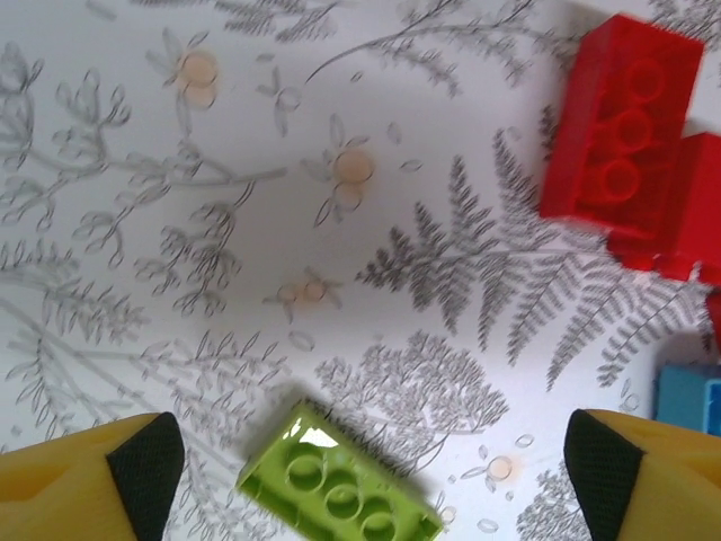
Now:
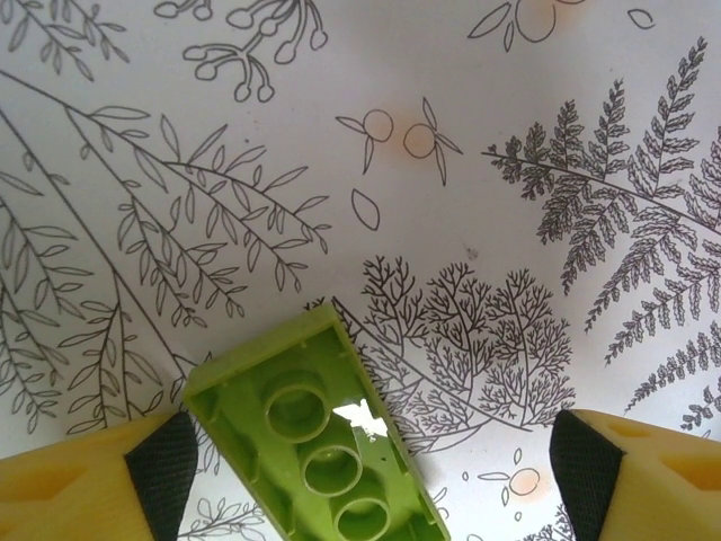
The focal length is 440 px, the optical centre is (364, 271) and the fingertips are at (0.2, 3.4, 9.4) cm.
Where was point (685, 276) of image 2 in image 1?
[536, 287]
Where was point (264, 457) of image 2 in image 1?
[305, 509]
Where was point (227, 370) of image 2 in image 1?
[255, 463]
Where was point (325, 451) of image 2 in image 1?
[338, 492]
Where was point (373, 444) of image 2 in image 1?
[367, 478]
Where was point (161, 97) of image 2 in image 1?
[170, 332]
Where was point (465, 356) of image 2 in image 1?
[408, 398]
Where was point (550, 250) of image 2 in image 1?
[428, 313]
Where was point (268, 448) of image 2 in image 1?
[303, 502]
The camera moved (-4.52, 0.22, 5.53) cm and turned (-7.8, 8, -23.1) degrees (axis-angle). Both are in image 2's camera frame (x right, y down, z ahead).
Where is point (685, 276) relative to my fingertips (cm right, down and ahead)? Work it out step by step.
In image 1: (536, 287)
Lens distortion: small
Corrected for the turn = (536, 287) rotated by (7.8, -8, 23.1) degrees = (462, 280)
Shift in x = 462 - 685 = -223 px
Pixels from centre = 462 - 364 = 98 px
Depth = (focal length * move right - pixels from centre * move ahead) / shift = (440 * (-4.52) - 98 * 5.53) / (-223) = (-1988.8 - 541.94) / (-223) = -2530.74 / (-223) = 11.3 cm
Right of the camera ~ 8.4 cm
Down from the camera ~ 0.1 cm
Offset = (right, down, depth) - fingertips = (8.4, 0.1, 11.3) - (0.2, 3.4, 9.4) = (8.2, -3.3, 1.9) cm
Between the fingers? no
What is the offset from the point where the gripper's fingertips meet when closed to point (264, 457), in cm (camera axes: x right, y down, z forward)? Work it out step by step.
In image 1: (305, 509)
Lens distortion: small
Corrected for the turn = (305, 509) rotated by (7.8, -8, 23.1) degrees = (171, 393)
Shift in x = 171 - 264 = -93 px
Pixels from centre = 171 - 364 = -193 px
Depth = (focal length * move right - pixels from centre * move ahead) / shift = (440 * (-4.52) - (-193) * 5.53) / (-93) = (-1988.8 - (-1067.29)) / (-93) = -921.51 / (-93) = 9.9 cm
Right of the camera = (x - centre x) * depth / focal length = (264 - 364) * 9.9 / 440 = -2.2 cm
Down from the camera = (y - centre y) * depth / focal length = (457 - 271) * 9.9 / 440 = 4.2 cm
Offset = (right, down, depth) - fingertips = (-2.2, 4.2, 9.9) - (0.2, 3.4, 9.4) = (-2.4, 0.8, 0.5) cm
Between the fingers? maybe
